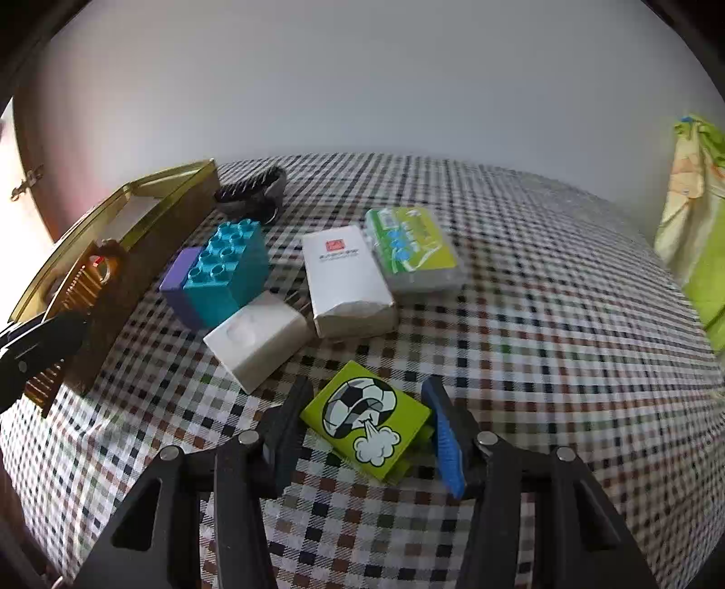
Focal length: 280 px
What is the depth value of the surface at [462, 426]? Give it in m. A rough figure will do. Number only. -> 0.08
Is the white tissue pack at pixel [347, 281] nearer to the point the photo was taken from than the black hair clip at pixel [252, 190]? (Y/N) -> Y
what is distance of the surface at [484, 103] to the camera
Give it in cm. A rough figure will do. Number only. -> 29
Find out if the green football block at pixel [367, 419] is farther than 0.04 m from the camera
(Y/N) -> Y
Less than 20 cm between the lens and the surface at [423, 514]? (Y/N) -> Y
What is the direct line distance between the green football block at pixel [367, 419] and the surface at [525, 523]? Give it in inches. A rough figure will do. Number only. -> 4
